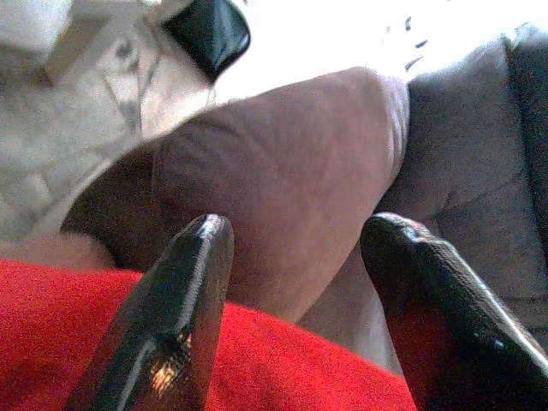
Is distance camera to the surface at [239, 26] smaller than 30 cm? nope
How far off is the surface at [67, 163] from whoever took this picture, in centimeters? Depth: 68.2 cm.
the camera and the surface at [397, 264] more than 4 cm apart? yep
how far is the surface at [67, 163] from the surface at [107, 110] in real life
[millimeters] They're about 152 mm apart.
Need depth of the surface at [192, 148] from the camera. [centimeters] Depth: 28.4 cm.
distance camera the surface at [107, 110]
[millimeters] Maybe 758 mm.
